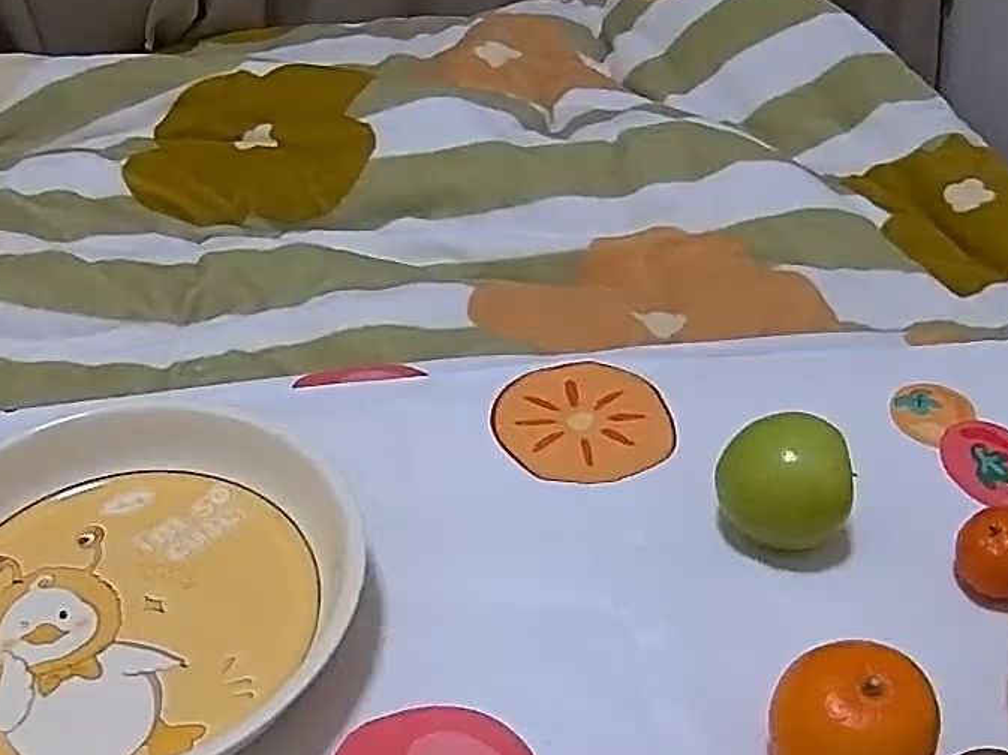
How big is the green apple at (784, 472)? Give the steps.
True size: about 5.3 cm
Edge pixels: (784, 412), (784, 550)
Apparent size = 550 - 412 = 138 px
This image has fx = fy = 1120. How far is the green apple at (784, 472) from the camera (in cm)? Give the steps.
Distance = focal length * true size / apparent size = 1120 * 5.3 / 138 = 43.0 cm
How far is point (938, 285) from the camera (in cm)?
84.5
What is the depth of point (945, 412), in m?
0.484
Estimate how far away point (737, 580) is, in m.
0.422
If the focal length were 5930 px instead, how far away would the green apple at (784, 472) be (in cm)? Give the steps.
Distance = focal length * true size / apparent size = 5930 * 5.3 / 138 = 227.7 cm
